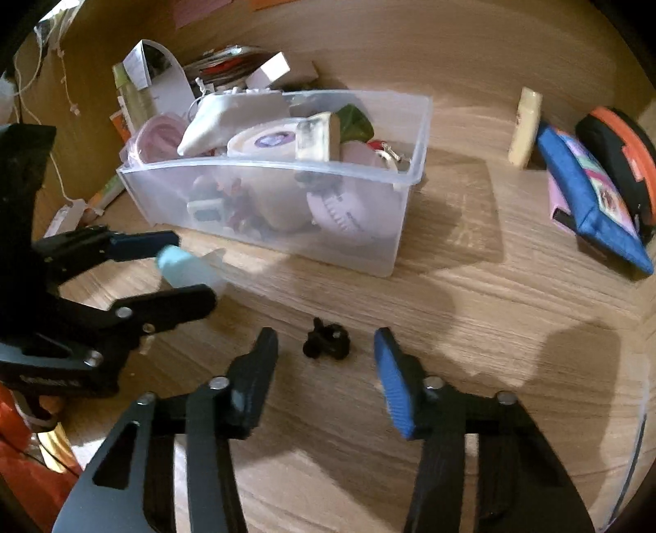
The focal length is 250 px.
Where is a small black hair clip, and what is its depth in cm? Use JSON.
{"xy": [325, 340], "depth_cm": 11.8}
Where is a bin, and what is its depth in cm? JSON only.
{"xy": [287, 196], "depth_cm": 12.8}
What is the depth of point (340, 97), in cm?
20.3
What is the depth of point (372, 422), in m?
0.10
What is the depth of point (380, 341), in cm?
10.7
